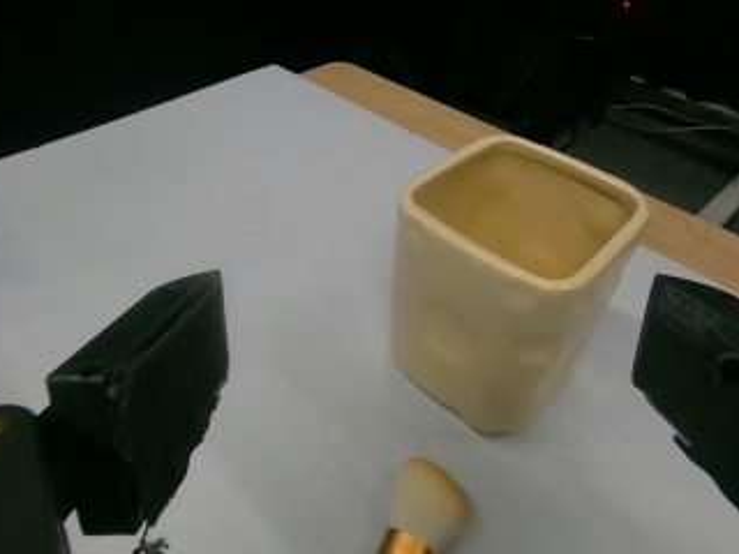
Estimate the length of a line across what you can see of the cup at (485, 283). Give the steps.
Physical size ~ 12.8 cm
Edge pixels: (429, 393), (553, 153)
Size in pixels = sqrt((553 - 429)**2 + (393 - 153)**2) = 270 px
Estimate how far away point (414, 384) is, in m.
0.27
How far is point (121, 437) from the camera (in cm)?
6.3
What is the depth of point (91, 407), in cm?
6.2
